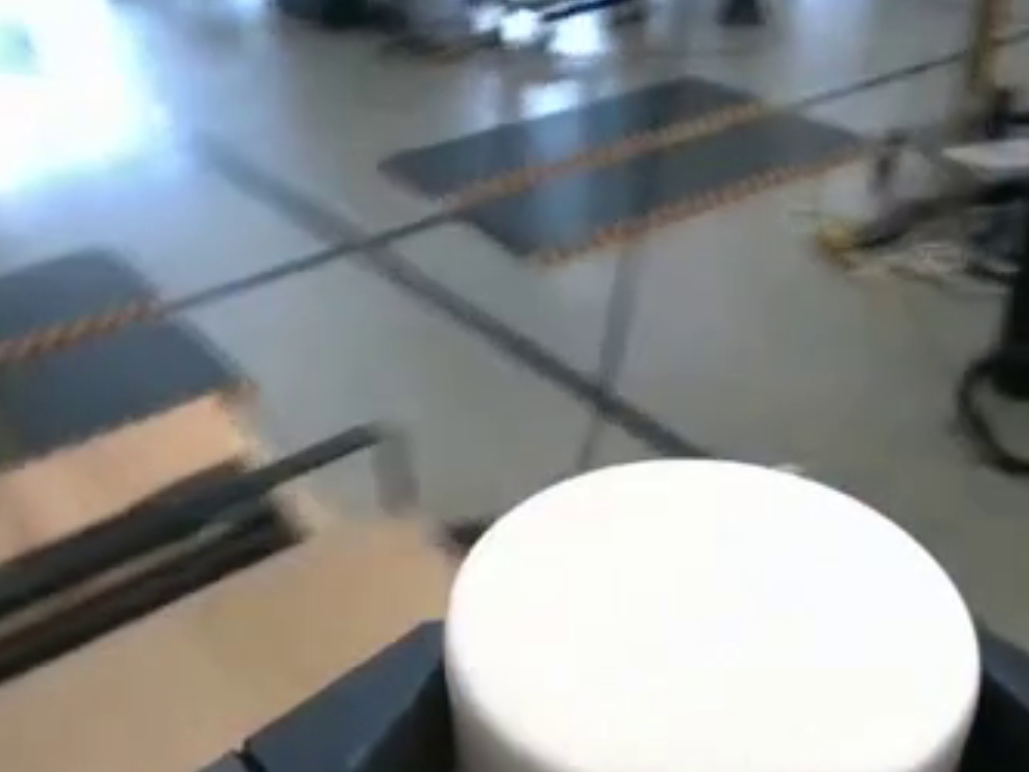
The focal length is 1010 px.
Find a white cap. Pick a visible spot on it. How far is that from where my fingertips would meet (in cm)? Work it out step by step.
Where the fingertips would meet: pixel (706, 658), depth ≈ 10.9 cm
White cap: pixel (718, 662), depth ≈ 8.8 cm
Forward = object depth − fingertip depth = 8.8 − 10.9 = -2.1 cm
Right of the fingertips ≈ -0.1 cm
Down from the fingertips ≈ -0.3 cm
Distance = √(forward² + right² + down²) = √((-2.1)² + (-0.1)² + (-0.3)²) = 2.1 cm
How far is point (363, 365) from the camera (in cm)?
228.6
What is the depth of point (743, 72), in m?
3.90
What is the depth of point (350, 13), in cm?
443.0
